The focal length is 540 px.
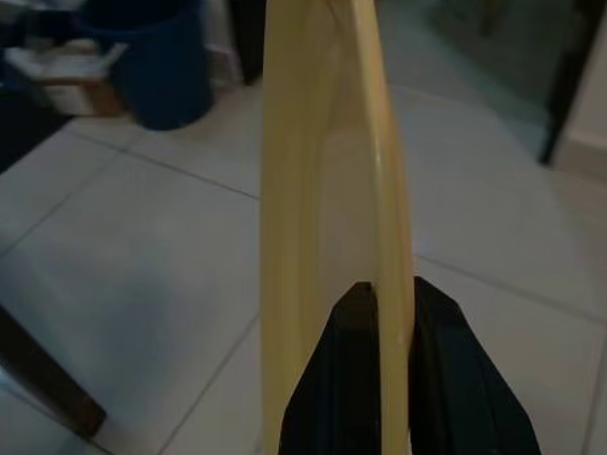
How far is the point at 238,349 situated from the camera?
0.914 metres

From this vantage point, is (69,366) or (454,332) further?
(69,366)

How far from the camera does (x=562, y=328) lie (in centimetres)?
86.6

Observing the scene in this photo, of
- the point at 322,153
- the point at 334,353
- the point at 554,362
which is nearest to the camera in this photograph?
the point at 334,353

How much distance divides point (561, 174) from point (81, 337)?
38.73 inches

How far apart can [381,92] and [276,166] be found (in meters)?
0.139

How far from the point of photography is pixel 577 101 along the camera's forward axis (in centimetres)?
99.6

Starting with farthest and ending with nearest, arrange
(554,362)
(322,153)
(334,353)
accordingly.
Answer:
(554,362) → (322,153) → (334,353)

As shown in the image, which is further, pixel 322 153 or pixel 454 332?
pixel 322 153

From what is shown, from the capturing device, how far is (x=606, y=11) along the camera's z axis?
872 millimetres

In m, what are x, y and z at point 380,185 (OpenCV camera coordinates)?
(0.010, -0.006, 0.072)

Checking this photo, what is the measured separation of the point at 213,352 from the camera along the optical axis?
0.917 metres

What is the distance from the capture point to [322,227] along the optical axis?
0.611ft

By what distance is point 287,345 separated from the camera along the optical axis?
215 mm

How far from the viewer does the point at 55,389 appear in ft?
2.536

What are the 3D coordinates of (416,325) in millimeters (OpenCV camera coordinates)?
(17, 14, 78)

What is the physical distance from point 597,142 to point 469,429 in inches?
44.55

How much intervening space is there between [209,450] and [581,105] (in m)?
0.897

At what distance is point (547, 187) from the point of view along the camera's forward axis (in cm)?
106.9

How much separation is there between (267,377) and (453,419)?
0.165m

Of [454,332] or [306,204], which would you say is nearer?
[454,332]

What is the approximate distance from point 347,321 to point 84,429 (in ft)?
2.910

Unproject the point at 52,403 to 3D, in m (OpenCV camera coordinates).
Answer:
(-0.358, 0.252, 0.784)
